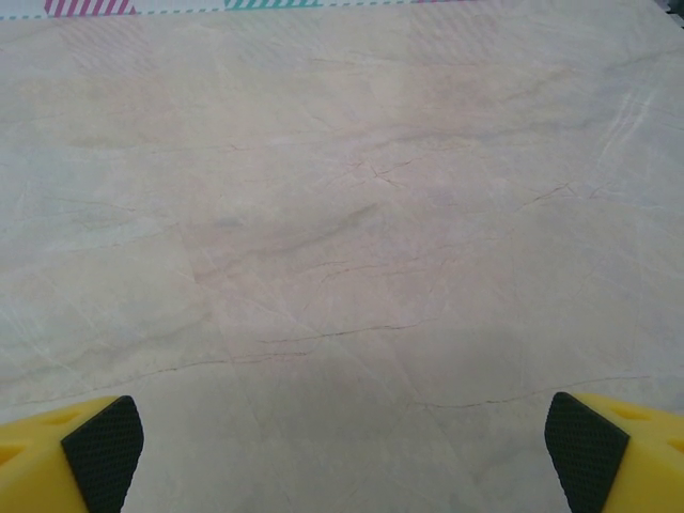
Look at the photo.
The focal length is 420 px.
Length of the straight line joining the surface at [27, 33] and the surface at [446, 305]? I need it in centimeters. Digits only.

39.5

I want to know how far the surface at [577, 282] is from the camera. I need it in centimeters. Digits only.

18.3

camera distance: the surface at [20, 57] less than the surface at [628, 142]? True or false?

False.

